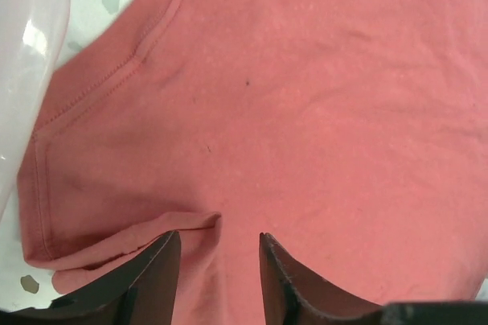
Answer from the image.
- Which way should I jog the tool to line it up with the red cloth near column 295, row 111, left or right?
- Right, judging by the image.
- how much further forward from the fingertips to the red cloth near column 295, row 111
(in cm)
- 13.6 centimeters along the approach axis.
